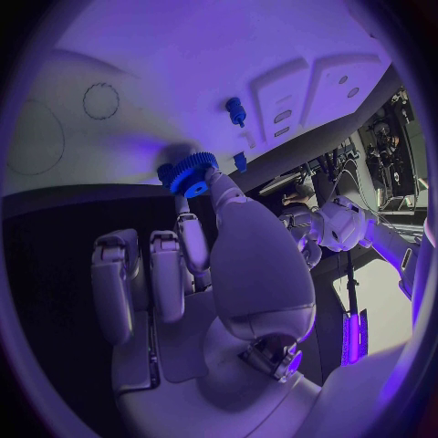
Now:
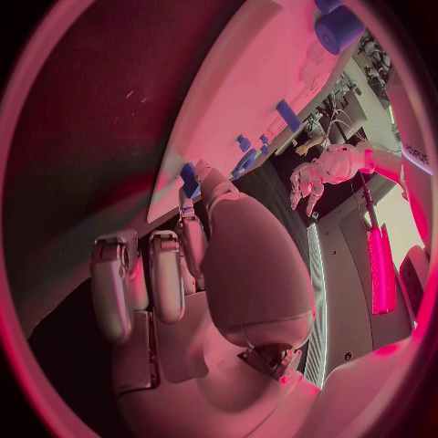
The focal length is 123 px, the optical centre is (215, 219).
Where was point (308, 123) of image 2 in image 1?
[300, 177]
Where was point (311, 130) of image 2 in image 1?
[301, 185]
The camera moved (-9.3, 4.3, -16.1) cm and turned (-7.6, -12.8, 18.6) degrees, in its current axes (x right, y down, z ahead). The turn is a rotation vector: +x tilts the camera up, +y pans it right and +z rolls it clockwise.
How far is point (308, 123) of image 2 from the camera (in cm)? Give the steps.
Same point in image 1: (300, 177)
Lens distortion: too large to triangulate
Depth ≈ 112.6 cm
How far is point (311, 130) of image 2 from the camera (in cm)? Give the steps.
Same point in image 1: (301, 185)
Lens distortion: too large to triangulate
Depth ≈ 116.7 cm
